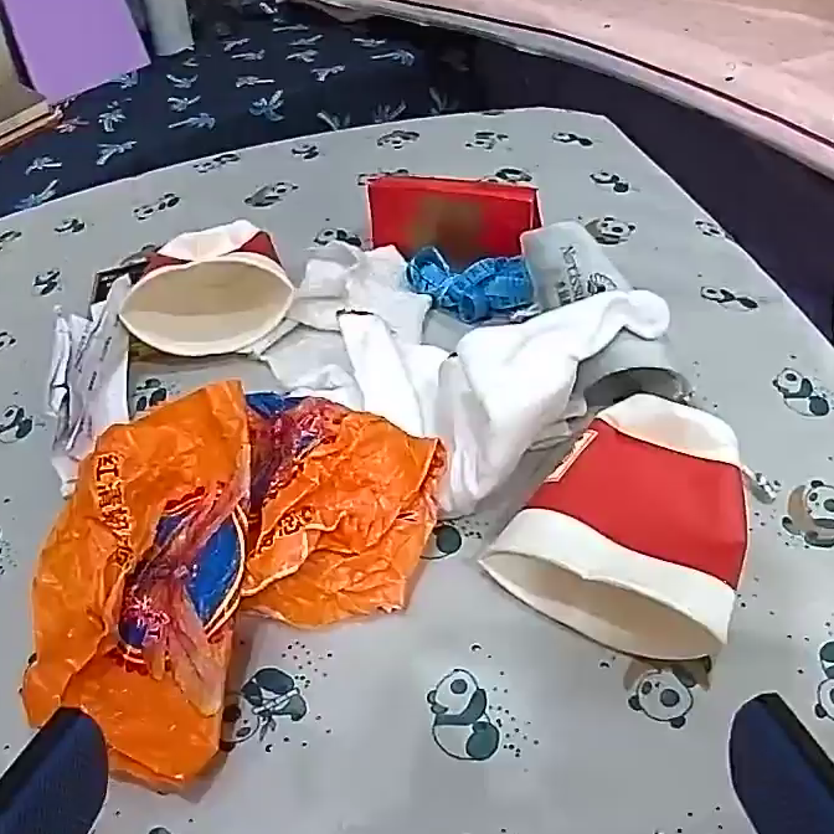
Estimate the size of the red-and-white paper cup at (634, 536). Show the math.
Actual span ≈ 9.0 cm
Opposite edges: (584, 635), (700, 411)
Apparent span = √((700 − 584)² + (635 − 411)²) = 252 px
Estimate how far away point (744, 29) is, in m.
0.668
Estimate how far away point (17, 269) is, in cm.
48.5
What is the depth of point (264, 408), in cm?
31.0
